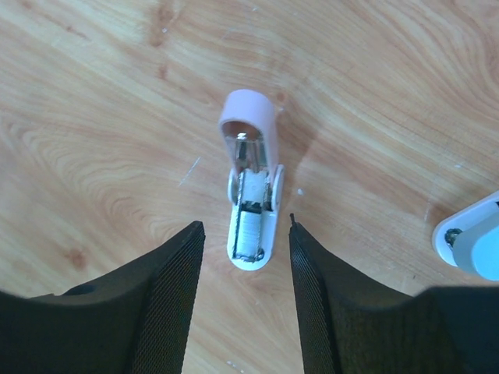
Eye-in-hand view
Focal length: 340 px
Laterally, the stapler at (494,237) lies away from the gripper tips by 4 inches to the right.
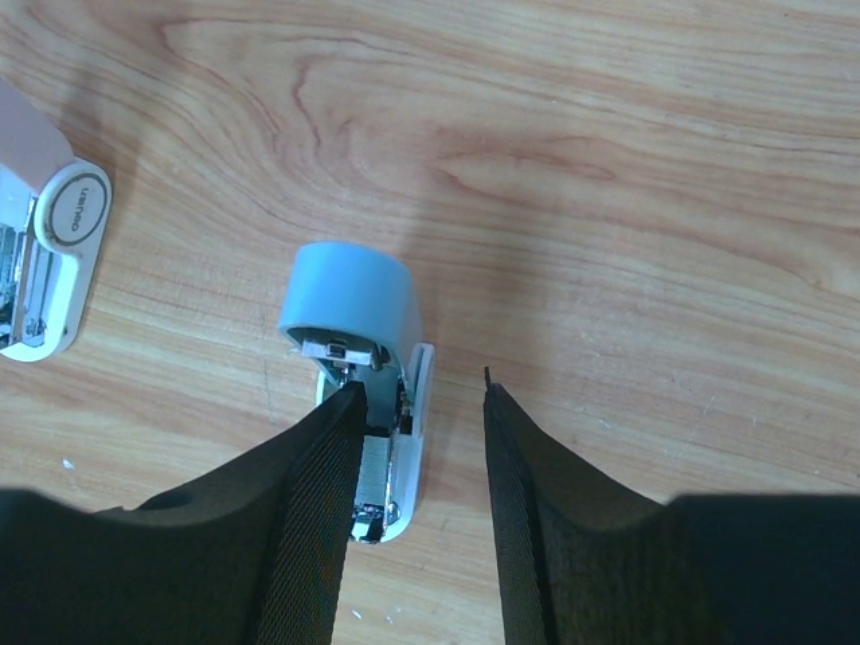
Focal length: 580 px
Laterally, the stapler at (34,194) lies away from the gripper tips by 4 inches to the left.
